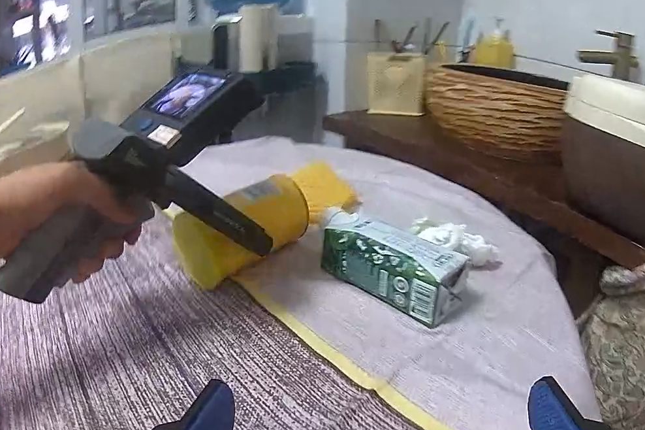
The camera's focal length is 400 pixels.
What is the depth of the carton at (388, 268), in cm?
31.8
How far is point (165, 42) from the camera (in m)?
0.982
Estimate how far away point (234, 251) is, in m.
0.315
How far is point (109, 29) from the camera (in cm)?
87.9
